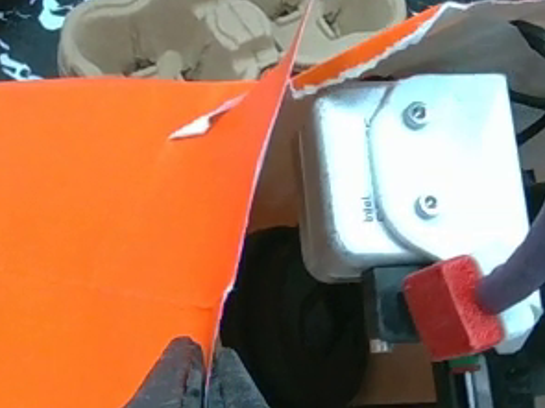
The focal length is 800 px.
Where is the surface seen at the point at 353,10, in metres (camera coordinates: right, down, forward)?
(0.052, -0.126, 0.537)

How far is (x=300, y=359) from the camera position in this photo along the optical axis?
320 millimetres

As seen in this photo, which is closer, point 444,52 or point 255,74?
point 444,52

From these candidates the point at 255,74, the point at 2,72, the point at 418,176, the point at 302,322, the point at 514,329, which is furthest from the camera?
the point at 2,72

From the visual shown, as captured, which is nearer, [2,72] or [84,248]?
[84,248]

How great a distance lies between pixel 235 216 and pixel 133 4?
373 millimetres

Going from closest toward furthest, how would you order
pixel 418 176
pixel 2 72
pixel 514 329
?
pixel 514 329
pixel 418 176
pixel 2 72

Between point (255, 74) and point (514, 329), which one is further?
point (255, 74)

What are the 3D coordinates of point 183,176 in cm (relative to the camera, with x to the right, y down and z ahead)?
(-1.7, -0.5, 15.5)

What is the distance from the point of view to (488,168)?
6.92 inches

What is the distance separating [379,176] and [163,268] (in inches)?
2.06

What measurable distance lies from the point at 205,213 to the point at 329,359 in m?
0.196

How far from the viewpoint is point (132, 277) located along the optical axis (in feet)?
0.513

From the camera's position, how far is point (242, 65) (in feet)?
1.587

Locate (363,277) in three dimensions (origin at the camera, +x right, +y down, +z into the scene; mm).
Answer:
(20, 17, 179)

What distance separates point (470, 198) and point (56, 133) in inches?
3.68

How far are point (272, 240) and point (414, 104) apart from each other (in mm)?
168

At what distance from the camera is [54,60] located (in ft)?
1.730

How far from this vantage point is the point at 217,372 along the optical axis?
0.414ft

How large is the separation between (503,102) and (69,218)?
0.322 ft

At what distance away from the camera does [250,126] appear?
0.147 m

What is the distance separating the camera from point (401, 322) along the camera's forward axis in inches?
6.76

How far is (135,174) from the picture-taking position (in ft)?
0.538
